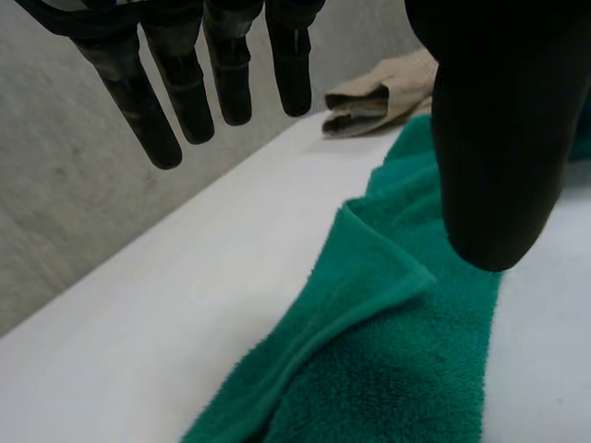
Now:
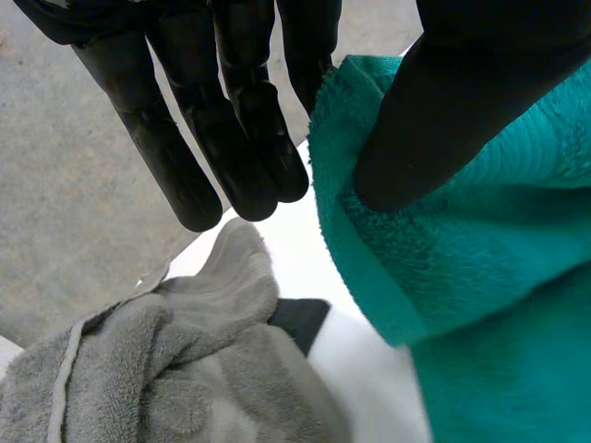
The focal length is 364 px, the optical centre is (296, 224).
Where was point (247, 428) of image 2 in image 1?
out of view
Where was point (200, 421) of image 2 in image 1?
out of view
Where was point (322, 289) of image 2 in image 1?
out of view
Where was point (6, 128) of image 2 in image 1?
out of view
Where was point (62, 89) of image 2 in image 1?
out of view
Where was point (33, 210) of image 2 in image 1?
out of view
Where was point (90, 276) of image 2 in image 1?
out of view
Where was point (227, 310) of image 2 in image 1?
out of view
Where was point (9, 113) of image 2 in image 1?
out of view
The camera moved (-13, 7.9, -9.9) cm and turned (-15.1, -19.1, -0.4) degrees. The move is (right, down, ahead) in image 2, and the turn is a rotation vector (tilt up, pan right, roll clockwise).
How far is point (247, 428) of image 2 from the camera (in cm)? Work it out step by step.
In image 1: out of view, so can't triangulate
Depth ≈ 24.9 cm
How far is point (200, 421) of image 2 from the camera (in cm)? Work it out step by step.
In image 1: out of view, so can't triangulate
Depth ≈ 25.8 cm
